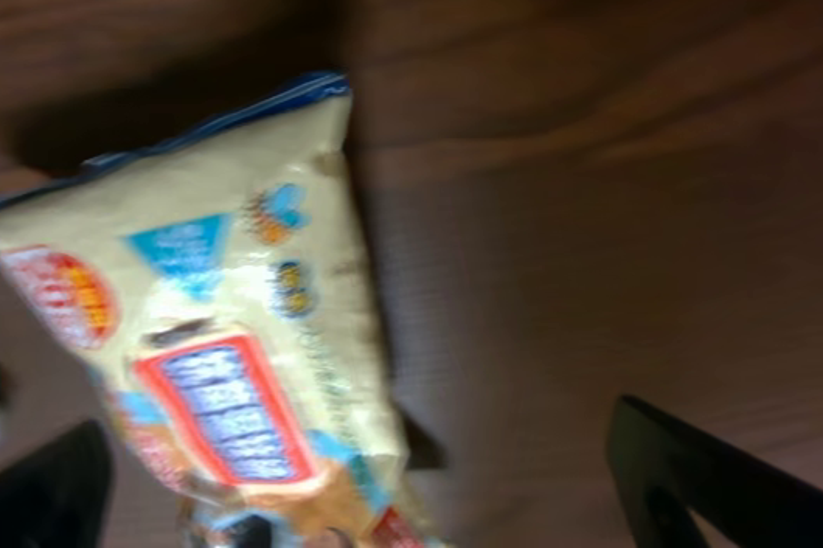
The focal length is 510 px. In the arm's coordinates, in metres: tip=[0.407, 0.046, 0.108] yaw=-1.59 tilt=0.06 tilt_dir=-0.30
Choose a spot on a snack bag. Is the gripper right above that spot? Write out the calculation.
Snack bag: pixel (182, 260)
Where the gripper would land: (341, 284)
Offset right in the picture ≈ -0.049 m
Offset up in the picture ≈ 0.013 m
Picture right, in the arm's axes = (cos(yaw), sin(yaw)) = (cos(-1.59), sin(-1.59)) = (-0.019, -1.000)
Picture up, in the arm's axes = (-sin(yaw), cos(yaw)) = (1.000, -0.019)
Move = offset right × picture right + offset up × picture up = -0.049 × (-0.019, -1.000) + 0.013 × (1.000, -0.019) = (0.014, 0.049) m
New position = tip + move = (0.407, 0.046) + (0.014, 0.049) = (0.421, 0.095) m
Distance to move = √(0.014² + 0.049²) = 0.051 m
Lined up (within 0.02 m)? 0.051 ≥ 0.02, so no
